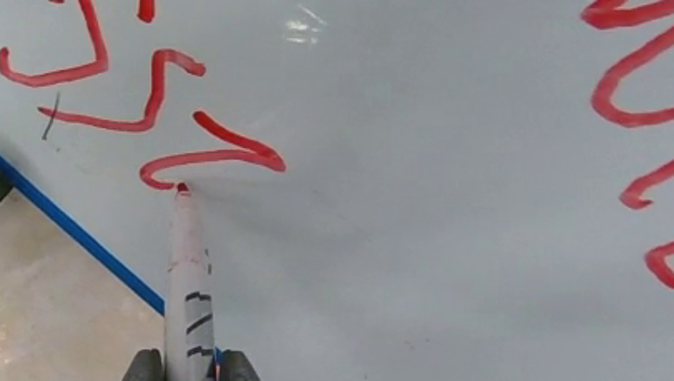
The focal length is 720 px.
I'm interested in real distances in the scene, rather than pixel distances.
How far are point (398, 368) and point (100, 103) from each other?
108 mm

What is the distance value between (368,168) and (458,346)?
5.8cm

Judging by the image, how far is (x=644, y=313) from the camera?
0.168 metres

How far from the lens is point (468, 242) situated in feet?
0.557

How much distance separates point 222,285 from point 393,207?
6.0 centimetres

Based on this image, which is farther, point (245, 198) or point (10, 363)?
point (10, 363)

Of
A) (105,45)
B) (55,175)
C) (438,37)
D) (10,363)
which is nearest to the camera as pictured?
(438,37)

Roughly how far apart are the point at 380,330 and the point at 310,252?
31mm

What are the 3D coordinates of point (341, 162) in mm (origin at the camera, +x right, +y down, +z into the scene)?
(1, -6, 166)

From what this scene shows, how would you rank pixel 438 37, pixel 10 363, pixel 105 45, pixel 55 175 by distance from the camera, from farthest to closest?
pixel 10 363 → pixel 55 175 → pixel 105 45 → pixel 438 37

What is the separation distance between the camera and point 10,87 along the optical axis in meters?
0.178

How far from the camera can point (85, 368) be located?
0.243 m

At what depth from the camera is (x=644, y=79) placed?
138 mm

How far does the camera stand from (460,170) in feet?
0.521

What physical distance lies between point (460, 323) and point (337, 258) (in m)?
0.035

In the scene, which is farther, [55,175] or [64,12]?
[55,175]

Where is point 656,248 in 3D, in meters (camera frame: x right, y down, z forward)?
(0.064, 0.012, 0.157)

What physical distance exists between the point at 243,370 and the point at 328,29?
0.227 feet

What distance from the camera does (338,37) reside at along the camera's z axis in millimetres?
147

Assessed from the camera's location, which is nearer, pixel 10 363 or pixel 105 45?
pixel 105 45

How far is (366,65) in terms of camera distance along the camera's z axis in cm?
15.0

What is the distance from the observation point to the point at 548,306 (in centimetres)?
17.5

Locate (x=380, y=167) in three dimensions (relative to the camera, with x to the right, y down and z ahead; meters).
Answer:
(0.009, -0.005, 0.164)
